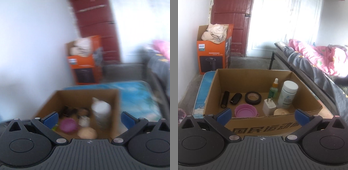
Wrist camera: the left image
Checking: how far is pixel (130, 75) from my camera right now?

1515mm.

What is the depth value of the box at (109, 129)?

It's about 353mm away.

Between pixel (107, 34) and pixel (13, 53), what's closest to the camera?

Pixel (13, 53) is closest.

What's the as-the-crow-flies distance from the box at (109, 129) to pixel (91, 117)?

approx 107mm

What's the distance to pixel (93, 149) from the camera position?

I'd estimate 48mm.

